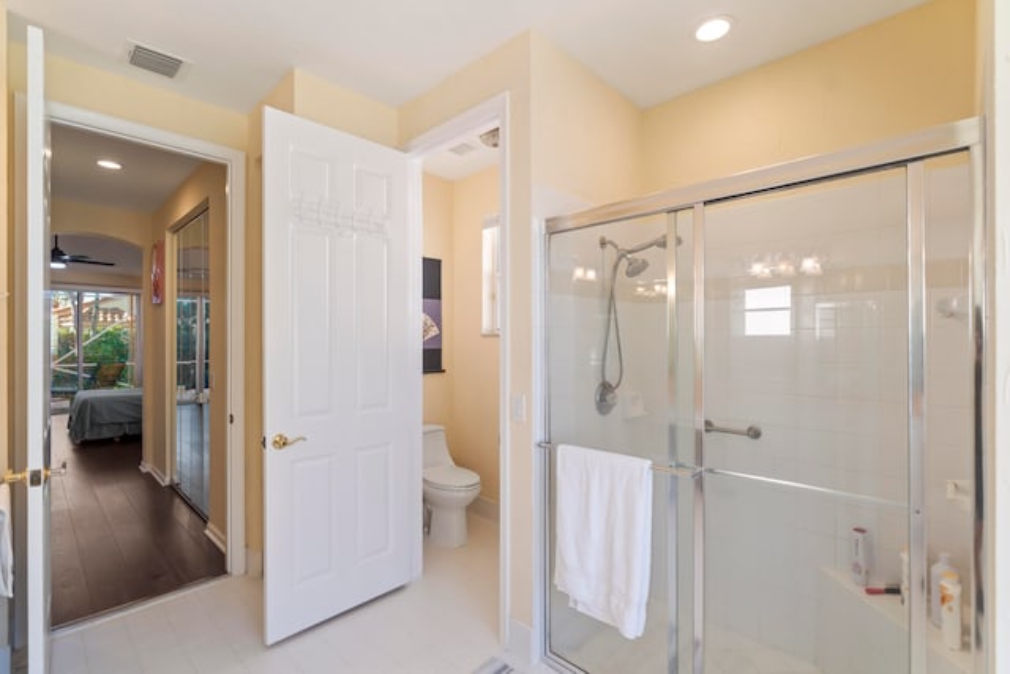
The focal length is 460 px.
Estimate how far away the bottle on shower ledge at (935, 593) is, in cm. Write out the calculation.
Opposite edges: (942, 552), (940, 626)
Physical size ≈ 21.0 cm
Size in the image = √((942 - 940)² + (626 - 552)²) = 74 px
Depth = focal length × physical size / size in the image = 460 × 21.0 / 74 = 130.5 cm
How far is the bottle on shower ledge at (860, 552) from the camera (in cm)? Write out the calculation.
Opposite edges: (860, 526), (860, 585)
Physical size ≈ 20.9 cm
Size in the image = 585 - 526 = 59 px
Depth = focal length × physical size / size in the image = 460 × 20.9 / 59 = 162.9 cm
